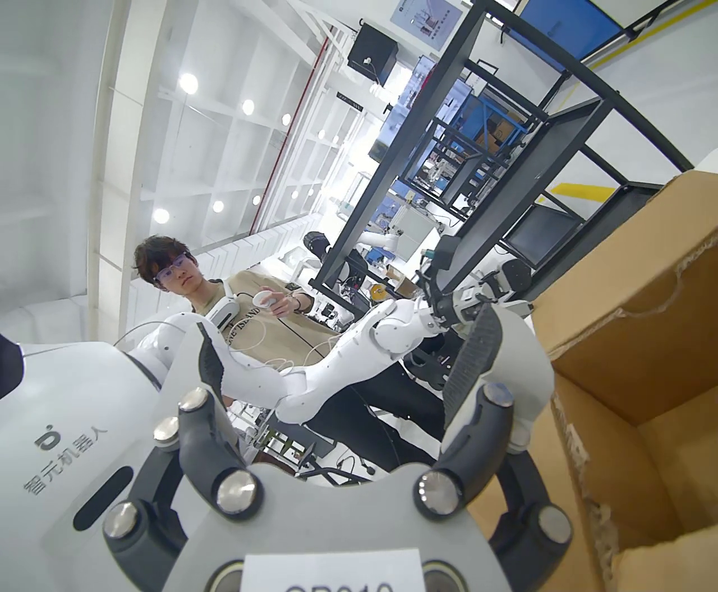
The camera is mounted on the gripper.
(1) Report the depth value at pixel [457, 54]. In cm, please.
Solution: 55.8 centimeters
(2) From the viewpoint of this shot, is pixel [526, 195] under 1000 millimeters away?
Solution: yes
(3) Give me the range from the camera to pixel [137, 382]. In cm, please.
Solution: 32.5 centimeters
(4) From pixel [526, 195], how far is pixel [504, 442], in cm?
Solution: 67.0 centimeters
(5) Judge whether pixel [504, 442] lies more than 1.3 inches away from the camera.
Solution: yes
